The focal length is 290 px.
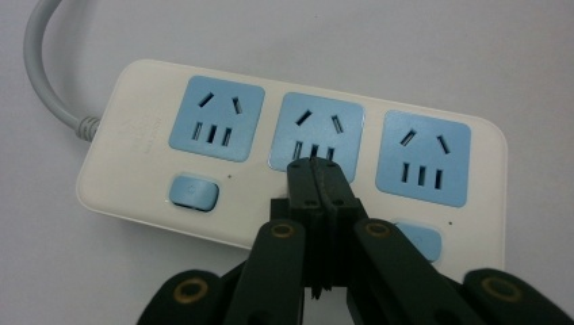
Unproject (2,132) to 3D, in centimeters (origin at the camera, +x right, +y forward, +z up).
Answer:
(-15.6, 15.9, 1.7)

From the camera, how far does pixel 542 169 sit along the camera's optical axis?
5.60 inches

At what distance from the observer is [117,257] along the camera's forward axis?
0.139 meters

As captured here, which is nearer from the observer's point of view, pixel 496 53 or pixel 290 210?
pixel 290 210

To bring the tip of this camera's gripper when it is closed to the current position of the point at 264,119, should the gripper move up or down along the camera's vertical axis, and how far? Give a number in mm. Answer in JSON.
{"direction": "up", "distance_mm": 25}

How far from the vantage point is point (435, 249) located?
0.354 ft

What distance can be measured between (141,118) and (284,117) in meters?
0.061

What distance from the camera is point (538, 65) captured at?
0.514 ft

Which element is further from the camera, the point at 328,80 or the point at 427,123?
the point at 328,80

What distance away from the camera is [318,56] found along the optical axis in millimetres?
164

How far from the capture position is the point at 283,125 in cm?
12.1

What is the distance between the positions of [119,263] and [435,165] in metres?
0.147

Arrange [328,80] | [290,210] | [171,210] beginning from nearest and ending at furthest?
[290,210] → [171,210] → [328,80]

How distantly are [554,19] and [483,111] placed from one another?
0.073 metres

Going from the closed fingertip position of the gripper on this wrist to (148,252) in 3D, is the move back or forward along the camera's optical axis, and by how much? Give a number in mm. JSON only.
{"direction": "forward", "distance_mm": 26}

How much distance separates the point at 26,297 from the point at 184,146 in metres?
0.107

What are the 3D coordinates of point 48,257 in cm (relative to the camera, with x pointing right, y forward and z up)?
(-11.5, 14.0, -4.6)

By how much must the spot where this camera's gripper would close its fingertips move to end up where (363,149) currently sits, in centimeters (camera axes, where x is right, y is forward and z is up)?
(2.1, 0.4, 1.3)

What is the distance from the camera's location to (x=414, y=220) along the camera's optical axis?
0.111 m

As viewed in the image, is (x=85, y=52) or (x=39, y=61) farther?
(x=85, y=52)

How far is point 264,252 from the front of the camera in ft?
0.207

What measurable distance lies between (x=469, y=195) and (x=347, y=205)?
6.6cm

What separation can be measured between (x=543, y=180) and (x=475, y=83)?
5.8 cm

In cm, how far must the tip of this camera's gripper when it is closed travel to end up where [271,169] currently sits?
1.7

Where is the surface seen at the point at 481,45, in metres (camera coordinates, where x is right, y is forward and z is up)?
(0.107, 0.161, 0.065)

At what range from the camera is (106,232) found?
143mm

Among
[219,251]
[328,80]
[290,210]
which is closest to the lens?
[290,210]
